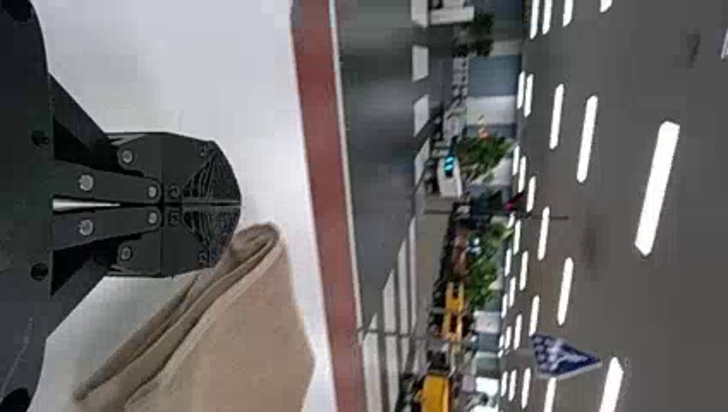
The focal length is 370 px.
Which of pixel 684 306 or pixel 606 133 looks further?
pixel 606 133

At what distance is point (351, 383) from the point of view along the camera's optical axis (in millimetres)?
3605

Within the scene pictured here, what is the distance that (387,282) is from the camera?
15.936 ft

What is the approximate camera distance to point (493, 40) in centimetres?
1268.6

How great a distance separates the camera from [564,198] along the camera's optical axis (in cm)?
688.9

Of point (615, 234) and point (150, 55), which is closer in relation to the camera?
point (150, 55)

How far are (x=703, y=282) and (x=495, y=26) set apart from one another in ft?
39.26

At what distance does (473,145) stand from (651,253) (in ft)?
19.69

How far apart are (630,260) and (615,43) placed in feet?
9.09

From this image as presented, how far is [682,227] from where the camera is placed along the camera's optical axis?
120.02 inches

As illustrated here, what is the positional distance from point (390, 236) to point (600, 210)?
2.87 metres

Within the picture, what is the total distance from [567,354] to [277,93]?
129.85 inches

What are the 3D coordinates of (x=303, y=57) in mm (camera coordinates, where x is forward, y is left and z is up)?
(2348, 387, 931)

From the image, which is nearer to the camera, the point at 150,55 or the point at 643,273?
the point at 150,55

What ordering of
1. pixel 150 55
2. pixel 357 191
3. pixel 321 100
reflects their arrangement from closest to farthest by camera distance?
pixel 150 55 < pixel 321 100 < pixel 357 191

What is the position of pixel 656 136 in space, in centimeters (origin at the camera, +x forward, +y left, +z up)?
(356.7, -283.6, 66.0)

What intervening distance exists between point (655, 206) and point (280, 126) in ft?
13.53

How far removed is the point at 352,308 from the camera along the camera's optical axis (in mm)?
3612

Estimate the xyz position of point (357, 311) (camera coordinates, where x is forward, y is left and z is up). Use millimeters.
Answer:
(3750, 62, -1081)

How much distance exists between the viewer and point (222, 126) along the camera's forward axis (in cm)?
32.4

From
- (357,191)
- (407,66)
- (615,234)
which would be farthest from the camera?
(407,66)

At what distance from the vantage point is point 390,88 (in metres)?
4.68

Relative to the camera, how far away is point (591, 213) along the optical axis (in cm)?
537.0
